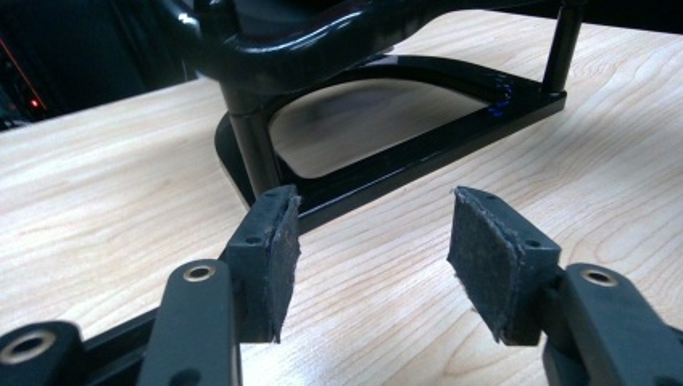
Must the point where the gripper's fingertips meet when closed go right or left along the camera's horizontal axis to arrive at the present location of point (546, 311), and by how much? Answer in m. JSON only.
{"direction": "right", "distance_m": 0.031}

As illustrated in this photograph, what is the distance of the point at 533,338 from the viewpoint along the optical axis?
7.4 cm

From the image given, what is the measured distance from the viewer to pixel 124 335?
6.2cm

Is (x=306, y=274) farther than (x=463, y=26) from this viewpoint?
No

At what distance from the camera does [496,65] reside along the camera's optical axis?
38.6 centimetres

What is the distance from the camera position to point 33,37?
141.1 cm

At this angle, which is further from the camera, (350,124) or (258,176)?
(350,124)

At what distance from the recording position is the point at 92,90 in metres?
1.508

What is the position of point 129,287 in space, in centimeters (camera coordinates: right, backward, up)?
(-11.5, -18.9, -5.1)

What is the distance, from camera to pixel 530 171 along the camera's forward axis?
0.756 ft

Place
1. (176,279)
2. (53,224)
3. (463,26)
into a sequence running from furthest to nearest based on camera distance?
(463,26) → (53,224) → (176,279)

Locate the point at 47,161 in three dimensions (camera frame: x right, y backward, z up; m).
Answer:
(-0.273, -0.322, 0.030)

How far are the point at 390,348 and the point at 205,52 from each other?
0.479 feet

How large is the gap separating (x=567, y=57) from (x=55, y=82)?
192.6 cm

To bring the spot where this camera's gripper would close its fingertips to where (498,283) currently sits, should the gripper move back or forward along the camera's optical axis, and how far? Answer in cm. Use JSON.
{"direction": "back", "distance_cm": 3.7}

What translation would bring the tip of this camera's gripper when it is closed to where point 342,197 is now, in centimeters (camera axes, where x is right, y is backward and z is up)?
(-0.9, -10.0, 0.5)

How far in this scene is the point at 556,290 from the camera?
6.9 centimetres

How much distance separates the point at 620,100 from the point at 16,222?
1.576 feet

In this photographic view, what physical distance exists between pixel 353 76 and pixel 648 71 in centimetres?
28.5

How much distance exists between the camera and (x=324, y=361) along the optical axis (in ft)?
0.476

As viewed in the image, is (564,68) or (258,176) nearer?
(258,176)

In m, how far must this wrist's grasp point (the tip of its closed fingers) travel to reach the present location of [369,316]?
0.067

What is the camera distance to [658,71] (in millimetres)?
328

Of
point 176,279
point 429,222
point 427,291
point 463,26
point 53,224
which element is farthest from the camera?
point 463,26

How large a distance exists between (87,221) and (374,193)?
0.655 feet

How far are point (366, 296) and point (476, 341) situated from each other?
0.051m

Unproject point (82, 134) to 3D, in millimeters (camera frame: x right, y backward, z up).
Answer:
(-270, -362, 62)
